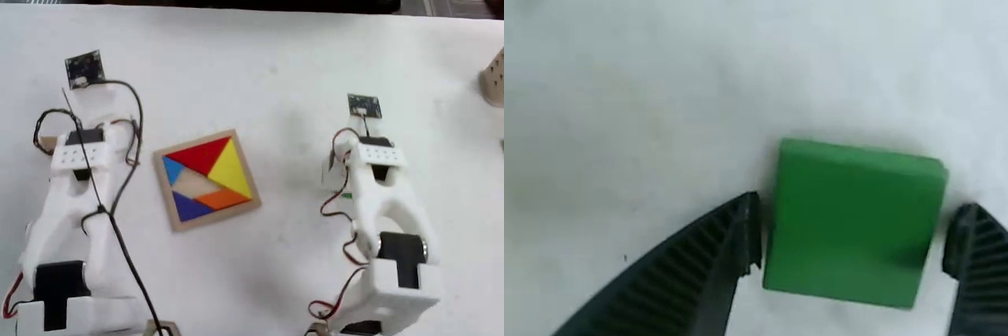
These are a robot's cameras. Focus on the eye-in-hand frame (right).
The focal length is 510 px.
* **the green square located at <854, 223> width:** 36 mm
